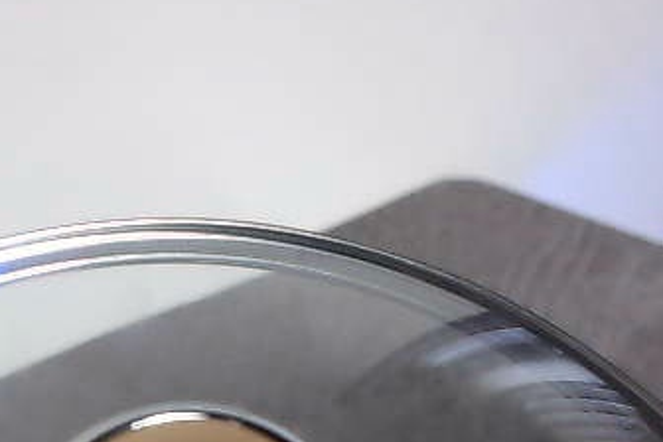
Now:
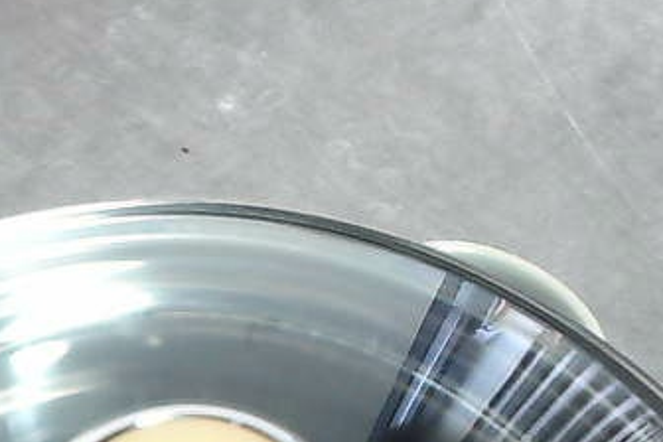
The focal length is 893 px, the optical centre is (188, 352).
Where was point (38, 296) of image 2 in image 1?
out of view
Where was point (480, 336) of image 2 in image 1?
out of view
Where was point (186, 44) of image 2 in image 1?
hidden
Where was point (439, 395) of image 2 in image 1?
out of view
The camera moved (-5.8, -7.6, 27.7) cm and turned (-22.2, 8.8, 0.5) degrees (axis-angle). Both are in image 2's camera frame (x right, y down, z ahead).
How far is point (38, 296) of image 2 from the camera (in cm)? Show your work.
In image 1: out of view, so can't triangulate
Estimated depth ≈ 19.8 cm
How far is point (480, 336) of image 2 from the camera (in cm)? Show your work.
In image 1: out of view, so can't triangulate
Estimated depth ≈ 18.4 cm
